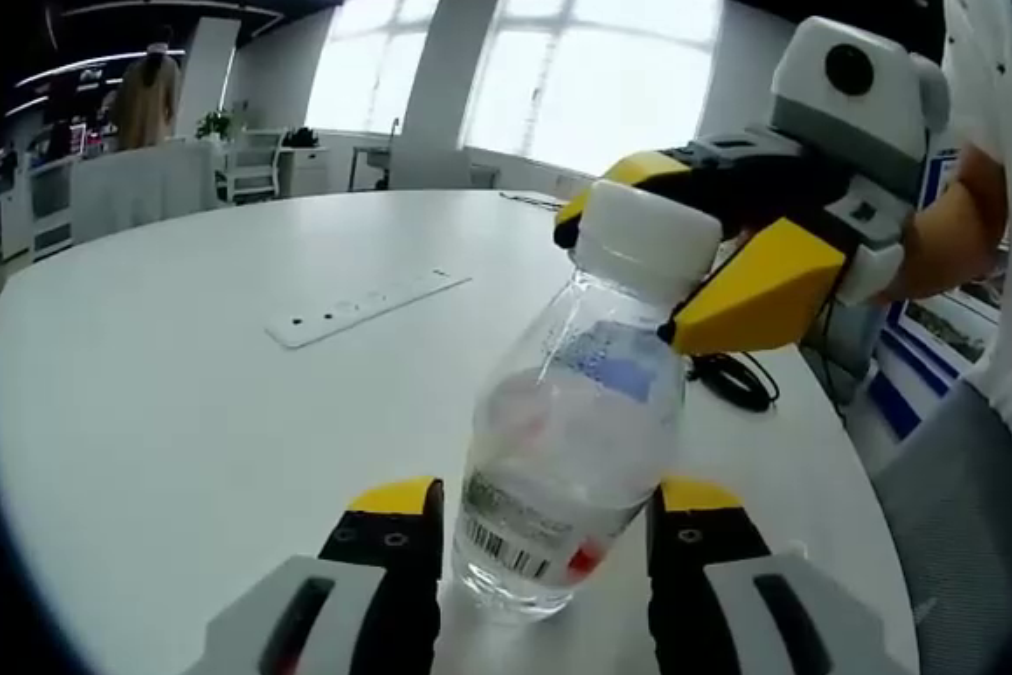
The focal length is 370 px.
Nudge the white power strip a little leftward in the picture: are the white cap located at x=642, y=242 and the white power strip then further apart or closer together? further apart
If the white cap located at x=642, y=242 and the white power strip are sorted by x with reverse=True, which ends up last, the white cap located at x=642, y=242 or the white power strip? the white power strip
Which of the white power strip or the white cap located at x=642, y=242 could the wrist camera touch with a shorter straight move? the white cap
